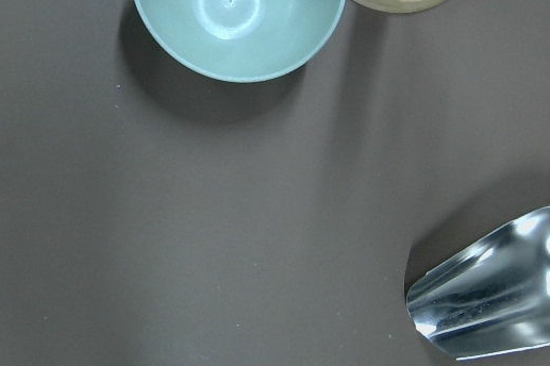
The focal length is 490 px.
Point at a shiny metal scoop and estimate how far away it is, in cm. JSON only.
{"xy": [494, 300], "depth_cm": 36.3}
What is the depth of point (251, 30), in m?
0.350
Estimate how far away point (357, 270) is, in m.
0.364
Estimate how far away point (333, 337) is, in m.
0.360
